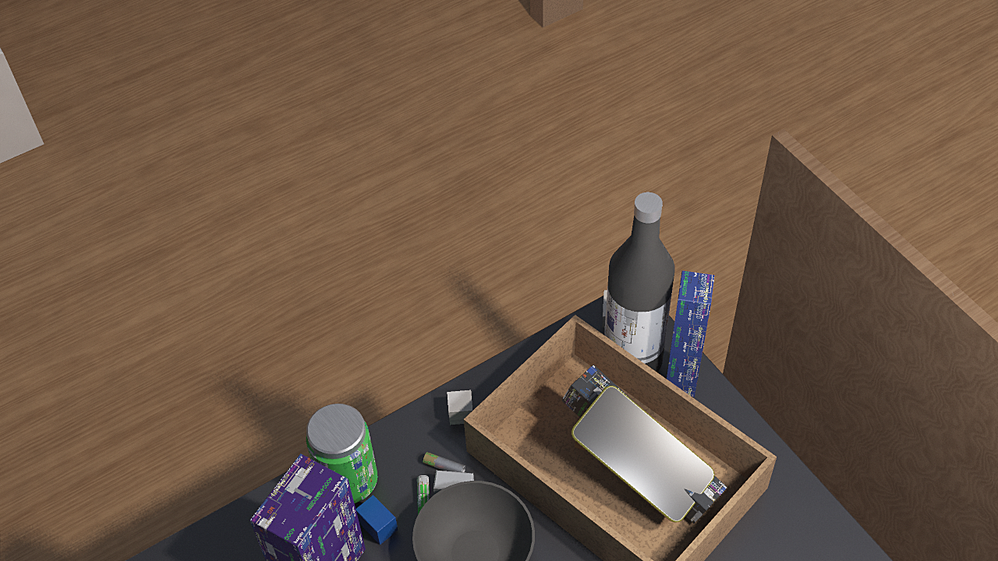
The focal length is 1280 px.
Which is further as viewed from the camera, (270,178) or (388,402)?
(270,178)

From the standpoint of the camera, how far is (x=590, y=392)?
1487 mm

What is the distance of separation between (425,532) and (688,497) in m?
0.300

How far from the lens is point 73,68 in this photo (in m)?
3.340

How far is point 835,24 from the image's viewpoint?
11.037 ft

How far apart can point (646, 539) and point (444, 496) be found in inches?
9.38

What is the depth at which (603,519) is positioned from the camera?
58.84 inches

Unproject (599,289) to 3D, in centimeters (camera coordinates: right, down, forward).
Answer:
(22.5, 2.0, 286.2)

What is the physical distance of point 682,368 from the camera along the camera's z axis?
1.549m

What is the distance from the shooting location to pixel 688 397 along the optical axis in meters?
1.507

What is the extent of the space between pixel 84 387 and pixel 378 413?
637 mm

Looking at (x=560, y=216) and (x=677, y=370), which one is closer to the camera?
(x=677, y=370)

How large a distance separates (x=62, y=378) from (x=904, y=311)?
185.5cm

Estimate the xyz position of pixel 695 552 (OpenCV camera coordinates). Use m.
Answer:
(0.214, 0.296, 1.399)

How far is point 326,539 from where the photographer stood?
4.467ft

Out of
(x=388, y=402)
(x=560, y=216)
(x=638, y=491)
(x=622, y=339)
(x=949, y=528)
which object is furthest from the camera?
(x=560, y=216)

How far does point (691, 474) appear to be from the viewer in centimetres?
145.2

